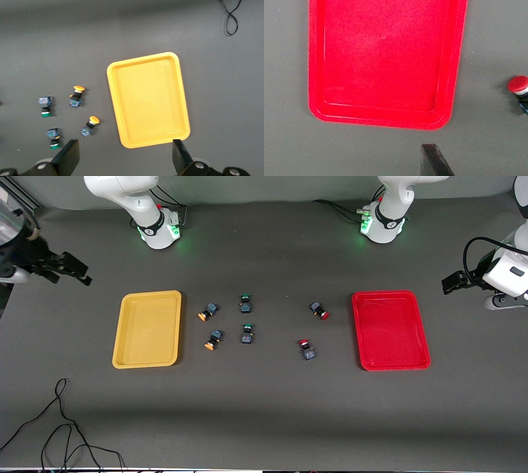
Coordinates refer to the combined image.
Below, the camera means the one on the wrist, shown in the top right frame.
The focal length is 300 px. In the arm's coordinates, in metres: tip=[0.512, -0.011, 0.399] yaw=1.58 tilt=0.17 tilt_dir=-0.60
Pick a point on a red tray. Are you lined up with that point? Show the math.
Red tray: pixel (388, 31)
Where the gripper would land: (368, 33)
Error right in the picture ≈ 0.035 m
Error up in the picture ≈ 0.005 m
Picture right, in the arm's axes = (cos(yaw), sin(yaw)) = (cos(1.58), sin(1.58)) = (-0.009, 1.000)
Picture up, in the arm's axes = (-sin(yaw), cos(yaw)) = (-1.000, -0.009)
Move = error right · picture right + error up · picture up = 0.035 · (-0.009, 1.000) + 0.005 · (-1.000, -0.009) = (-0.005, 0.035) m
Goal = tip + move = (0.512, -0.011) + (-0.005, 0.035) = (0.507, 0.024) m
Distance to move = √((-0.005)² + 0.035²) = 0.035 m
Lined up (within 0.02 m)? 0.035 ≥ 0.02, so no
